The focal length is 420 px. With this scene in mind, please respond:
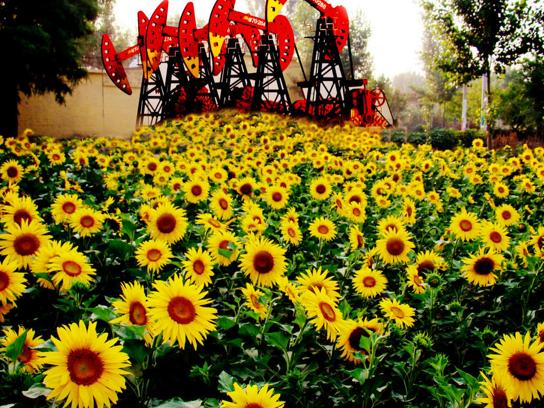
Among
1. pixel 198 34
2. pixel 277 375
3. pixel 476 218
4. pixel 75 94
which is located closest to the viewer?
pixel 277 375

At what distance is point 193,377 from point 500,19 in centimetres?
1746

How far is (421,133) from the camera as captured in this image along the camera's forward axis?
802 inches

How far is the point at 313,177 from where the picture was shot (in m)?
5.78

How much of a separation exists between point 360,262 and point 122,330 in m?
1.74

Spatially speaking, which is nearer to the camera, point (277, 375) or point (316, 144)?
point (277, 375)

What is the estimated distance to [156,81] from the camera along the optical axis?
14.0 metres

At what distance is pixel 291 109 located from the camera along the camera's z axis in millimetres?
12677

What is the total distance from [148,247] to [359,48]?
44.1 meters

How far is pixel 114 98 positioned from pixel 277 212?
18.0 meters

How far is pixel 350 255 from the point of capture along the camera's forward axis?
3053 mm

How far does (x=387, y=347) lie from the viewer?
201 cm

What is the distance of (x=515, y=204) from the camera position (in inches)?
209

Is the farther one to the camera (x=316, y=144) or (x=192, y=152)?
(x=316, y=144)

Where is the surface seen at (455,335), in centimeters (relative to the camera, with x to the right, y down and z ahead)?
(107, 77, 241)

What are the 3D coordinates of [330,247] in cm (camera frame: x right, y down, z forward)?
(47, 35, 337)

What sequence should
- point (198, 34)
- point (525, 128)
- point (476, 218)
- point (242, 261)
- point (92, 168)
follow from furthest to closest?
point (525, 128) → point (198, 34) → point (92, 168) → point (476, 218) → point (242, 261)

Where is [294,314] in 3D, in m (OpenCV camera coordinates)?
(0.12, 0.60, 2.26)

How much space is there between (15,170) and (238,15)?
34.6ft

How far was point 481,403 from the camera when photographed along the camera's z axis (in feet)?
4.47

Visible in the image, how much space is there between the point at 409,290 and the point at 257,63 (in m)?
10.6

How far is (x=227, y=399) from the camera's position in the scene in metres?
1.55

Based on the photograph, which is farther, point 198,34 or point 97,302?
point 198,34
